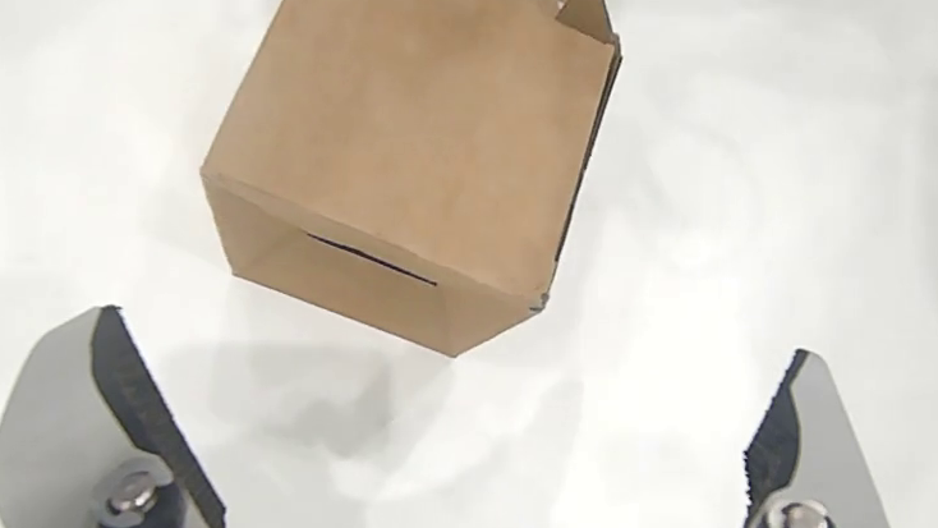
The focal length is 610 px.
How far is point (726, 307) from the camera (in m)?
0.257
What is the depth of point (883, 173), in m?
0.307
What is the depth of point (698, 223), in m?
0.261
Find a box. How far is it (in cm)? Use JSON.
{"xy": [399, 151], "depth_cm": 13.4}
